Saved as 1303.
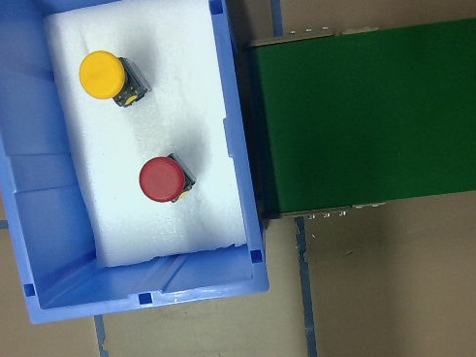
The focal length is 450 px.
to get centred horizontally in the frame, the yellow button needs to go right.
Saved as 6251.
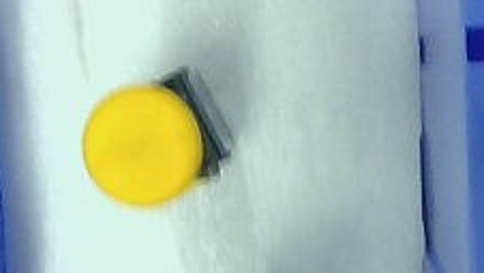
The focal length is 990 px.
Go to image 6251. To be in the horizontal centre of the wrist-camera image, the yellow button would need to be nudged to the right.
